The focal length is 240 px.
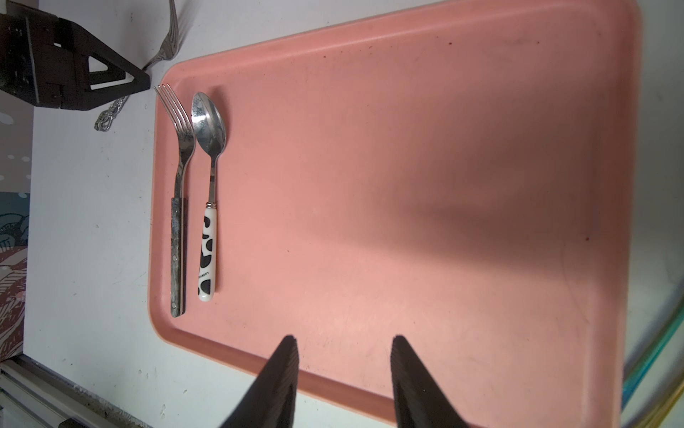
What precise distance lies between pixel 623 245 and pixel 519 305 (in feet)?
0.199

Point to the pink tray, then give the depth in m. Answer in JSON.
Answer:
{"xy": [407, 184], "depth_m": 0.177}

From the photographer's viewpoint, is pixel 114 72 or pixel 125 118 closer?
pixel 114 72

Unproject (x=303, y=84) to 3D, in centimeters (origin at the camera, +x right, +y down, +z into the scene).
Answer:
(-3.4, -10.2, 20.7)

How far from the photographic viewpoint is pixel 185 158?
0.826 feet

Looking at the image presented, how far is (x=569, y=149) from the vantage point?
0.475 ft

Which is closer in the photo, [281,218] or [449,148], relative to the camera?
[449,148]

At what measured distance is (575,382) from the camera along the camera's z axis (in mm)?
143

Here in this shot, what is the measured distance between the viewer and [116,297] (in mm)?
300

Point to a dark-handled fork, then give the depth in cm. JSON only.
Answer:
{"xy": [181, 166], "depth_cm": 25.1}

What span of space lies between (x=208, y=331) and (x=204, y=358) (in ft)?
0.099

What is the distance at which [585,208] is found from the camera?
5.58 inches

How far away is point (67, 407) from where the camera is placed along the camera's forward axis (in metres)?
0.331

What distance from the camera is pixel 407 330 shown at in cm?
17.6

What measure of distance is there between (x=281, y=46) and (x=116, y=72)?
207 mm

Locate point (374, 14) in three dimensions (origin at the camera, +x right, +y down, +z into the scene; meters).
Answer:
(0.024, -0.146, 0.190)

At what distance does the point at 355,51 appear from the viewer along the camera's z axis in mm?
191

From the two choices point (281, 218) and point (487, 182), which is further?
point (281, 218)

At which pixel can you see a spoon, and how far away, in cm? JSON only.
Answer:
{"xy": [210, 130], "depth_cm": 22.7}

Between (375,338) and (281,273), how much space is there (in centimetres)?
9.4
